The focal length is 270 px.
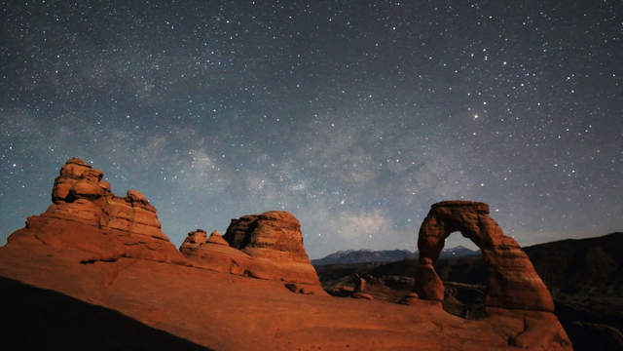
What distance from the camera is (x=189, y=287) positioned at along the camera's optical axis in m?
14.3

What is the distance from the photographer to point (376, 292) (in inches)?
1615

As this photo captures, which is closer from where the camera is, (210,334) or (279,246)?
(210,334)

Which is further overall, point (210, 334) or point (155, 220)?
point (155, 220)

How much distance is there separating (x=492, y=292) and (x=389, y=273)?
201 feet

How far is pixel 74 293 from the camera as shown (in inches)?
311

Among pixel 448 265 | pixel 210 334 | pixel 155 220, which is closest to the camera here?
pixel 210 334

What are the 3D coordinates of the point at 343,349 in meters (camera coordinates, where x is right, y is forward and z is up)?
(1.18, 10.21, -6.49)

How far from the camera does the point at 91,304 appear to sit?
743cm

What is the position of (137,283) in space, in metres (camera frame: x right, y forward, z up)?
(-8.22, 12.94, -5.09)

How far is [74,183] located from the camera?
16.2 meters

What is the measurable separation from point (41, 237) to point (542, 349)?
24196 mm

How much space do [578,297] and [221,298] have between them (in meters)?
51.6

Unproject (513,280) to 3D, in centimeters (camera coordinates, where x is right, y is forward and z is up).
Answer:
(1200, 1623, -622)

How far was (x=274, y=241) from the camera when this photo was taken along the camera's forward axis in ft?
82.5

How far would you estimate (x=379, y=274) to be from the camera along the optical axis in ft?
253

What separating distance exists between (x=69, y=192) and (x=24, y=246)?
5.23 meters

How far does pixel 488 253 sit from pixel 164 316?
18486 millimetres

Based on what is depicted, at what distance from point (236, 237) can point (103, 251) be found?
48.8 ft

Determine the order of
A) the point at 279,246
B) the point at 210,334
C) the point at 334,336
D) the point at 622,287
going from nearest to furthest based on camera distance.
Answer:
1. the point at 210,334
2. the point at 334,336
3. the point at 279,246
4. the point at 622,287

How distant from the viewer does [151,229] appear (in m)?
18.8

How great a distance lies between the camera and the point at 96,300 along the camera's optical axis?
8.34 meters

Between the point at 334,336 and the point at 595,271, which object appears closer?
the point at 334,336
